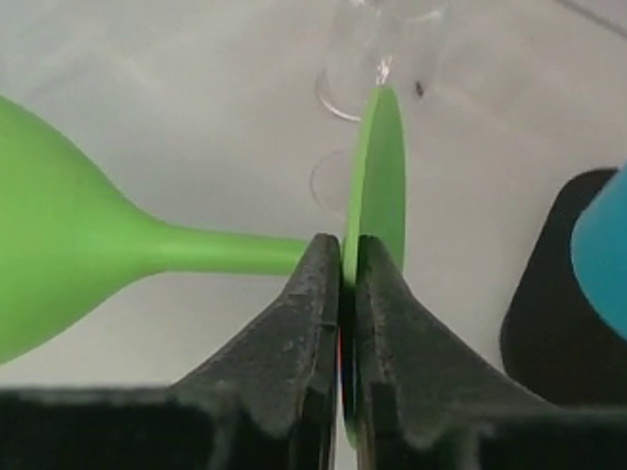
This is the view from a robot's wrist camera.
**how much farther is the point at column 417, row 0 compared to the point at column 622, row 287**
Approximately 0.112 m.

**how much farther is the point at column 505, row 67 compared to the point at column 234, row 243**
Approximately 0.473 m.

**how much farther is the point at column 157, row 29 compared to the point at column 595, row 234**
Approximately 0.330 m.

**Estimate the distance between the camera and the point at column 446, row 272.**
It's 0.505 m away.

